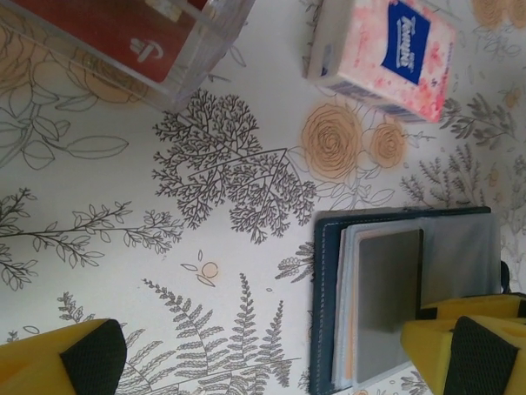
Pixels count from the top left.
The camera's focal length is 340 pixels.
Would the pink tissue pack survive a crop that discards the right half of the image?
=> no
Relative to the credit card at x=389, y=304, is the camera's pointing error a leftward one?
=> yes
